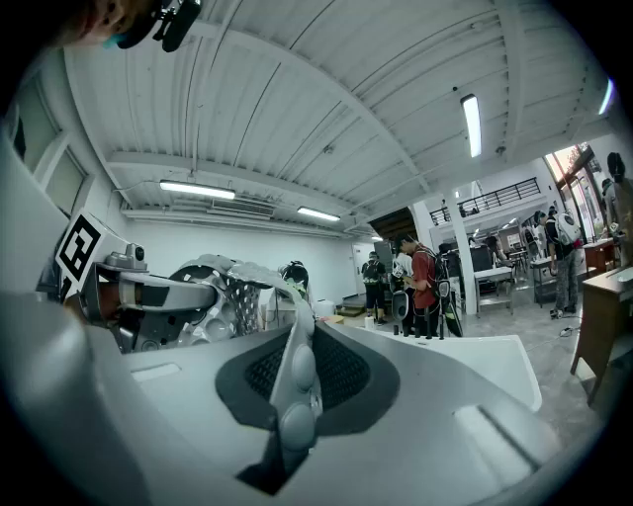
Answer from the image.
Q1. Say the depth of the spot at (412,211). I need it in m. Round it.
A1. Approximately 3.10 m.

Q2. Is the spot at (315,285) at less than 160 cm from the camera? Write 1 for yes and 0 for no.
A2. 0

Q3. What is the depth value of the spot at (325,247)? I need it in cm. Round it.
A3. 436 cm.

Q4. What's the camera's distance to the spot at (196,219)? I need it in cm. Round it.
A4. Roughly 224 cm.

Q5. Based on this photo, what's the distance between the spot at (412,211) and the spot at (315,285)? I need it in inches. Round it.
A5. That's roughly 120 in.

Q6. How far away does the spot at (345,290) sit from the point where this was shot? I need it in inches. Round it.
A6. It's about 179 in away.

